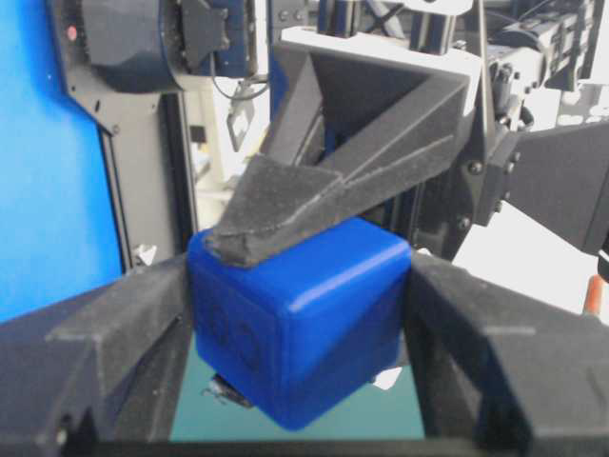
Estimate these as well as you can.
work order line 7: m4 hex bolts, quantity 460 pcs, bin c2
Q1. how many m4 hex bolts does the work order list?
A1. 460 pcs

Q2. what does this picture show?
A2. a close-up of a blue block among grey gripper fingers, with dark robot-like hardware behind it.

Q3. How far off is the block at 300,305 from the spot at pixel 362,337?
A3. 23 mm.

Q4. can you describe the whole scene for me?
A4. a shiny blue block is held up close to the camera, with grey gripper fingers around it. behind it there's dark metal machinery with bolts and a cable, plus a bright blue panel on the left. below is a greenish surface, with some white paper and an orange stick-like thing off to the right.

